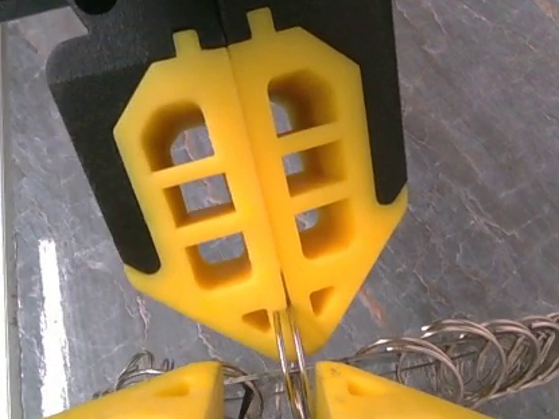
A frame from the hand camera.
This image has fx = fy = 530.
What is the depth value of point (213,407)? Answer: Approximately 8.0 cm.
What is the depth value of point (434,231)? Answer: Approximately 31.0 cm.
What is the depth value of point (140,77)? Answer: Approximately 7.9 cm.
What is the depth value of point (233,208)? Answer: Approximately 9.1 cm.
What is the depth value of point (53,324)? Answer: Approximately 28.3 cm.
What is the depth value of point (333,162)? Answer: Approximately 9.5 cm.
